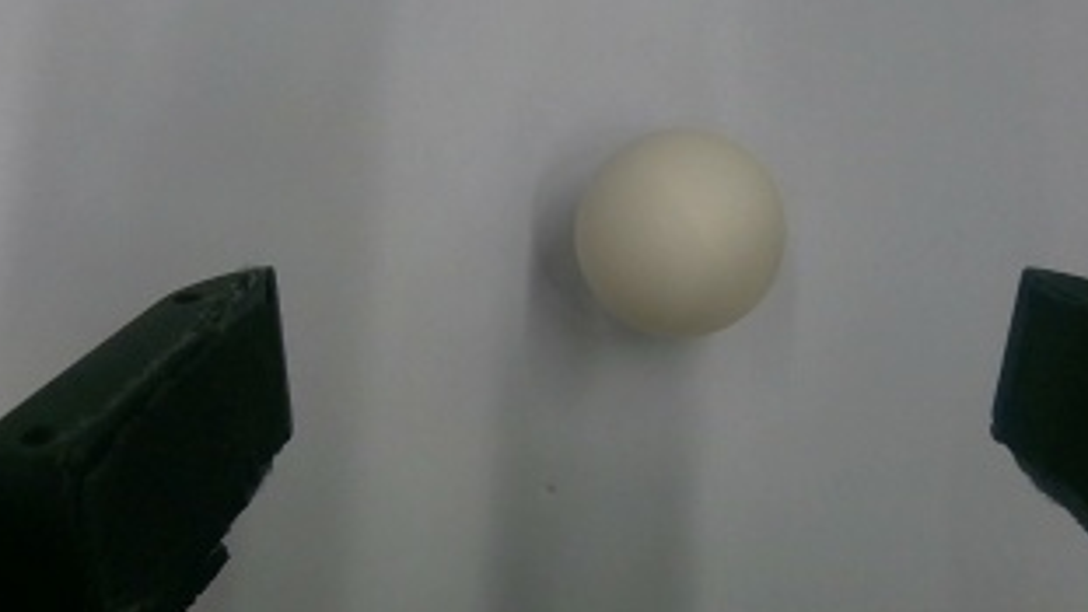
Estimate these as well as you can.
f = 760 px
The small cream-white round ball width?

The small cream-white round ball: about 3.9 cm.

What is the depth value of the small cream-white round ball?

I'd say 13.1 cm.

